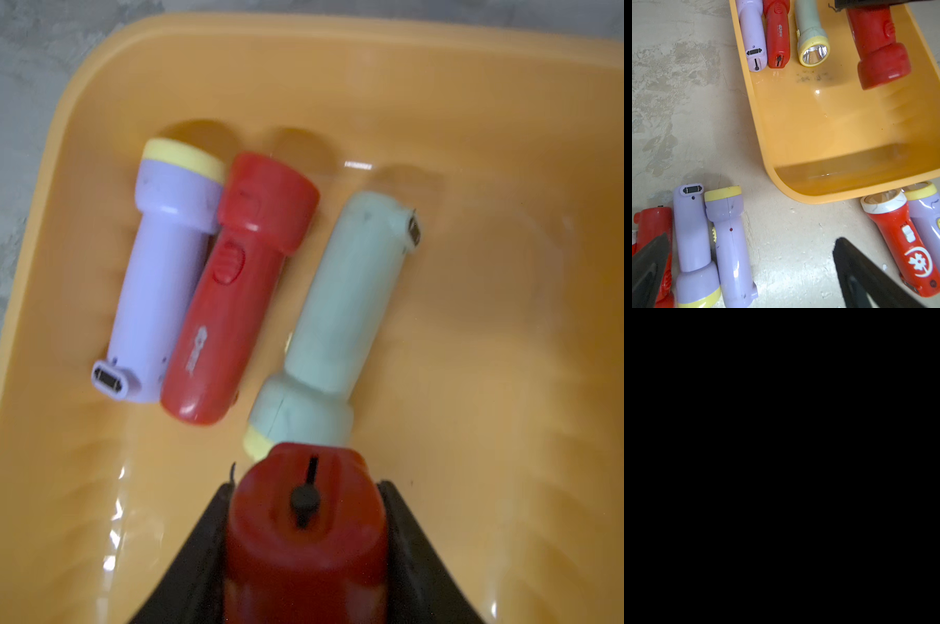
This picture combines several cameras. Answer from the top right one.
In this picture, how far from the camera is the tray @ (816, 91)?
Measured from the camera, the tray @ (816, 91) is 0.292 meters away.
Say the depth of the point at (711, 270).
The scene depth at the point at (711, 270) is 0.175 meters.
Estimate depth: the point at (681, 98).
From the lens, the point at (681, 98) is about 0.237 meters away.
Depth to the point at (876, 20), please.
Looking through the camera, the point at (876, 20) is about 0.197 meters away.
